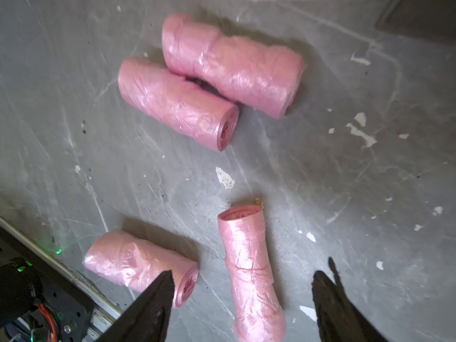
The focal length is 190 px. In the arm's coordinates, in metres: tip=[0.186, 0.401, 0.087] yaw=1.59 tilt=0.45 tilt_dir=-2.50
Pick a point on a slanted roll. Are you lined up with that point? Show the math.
Slanted roll: pixel (250, 275)
Where the gripper would land: (257, 234)
Error right in the picture: about -0.005 m
Error up in the picture: about -0.029 m
Picture right, in the arm's axes = (cos(yaw), sin(yaw)) = (cos(1.59), sin(1.59)) = (-0.019, 1.000)
Picture up, in the arm's axes = (-sin(yaw), cos(yaw)) = (-1.000, -0.019)
Move = error right * picture right + error up * picture up = -0.005 * (-0.019, 1.000) + (-0.029) * (-1.000, -0.019) = (0.029, -0.004) m
Goal = tip + move = (0.186, 0.401) + (0.029, -0.004) = (0.215, 0.397) m
Distance to move = sqrt(0.029^2 + (-0.004)^2) = 0.029 m
Lined up (within 0.02 m)? 0.029 >= 0.02, so no
